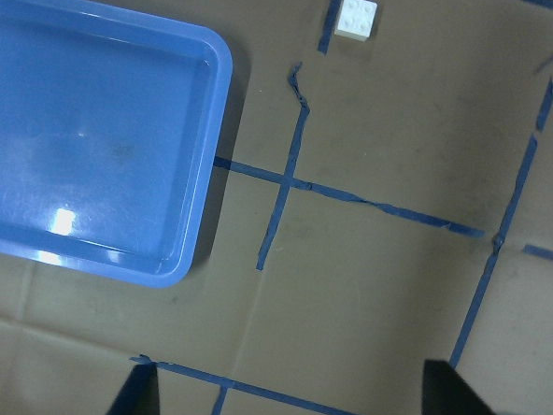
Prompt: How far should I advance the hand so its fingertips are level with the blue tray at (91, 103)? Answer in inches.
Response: 12.4 inches.

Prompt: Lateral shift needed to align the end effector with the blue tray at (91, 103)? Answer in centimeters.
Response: 18.6 centimeters to the left.

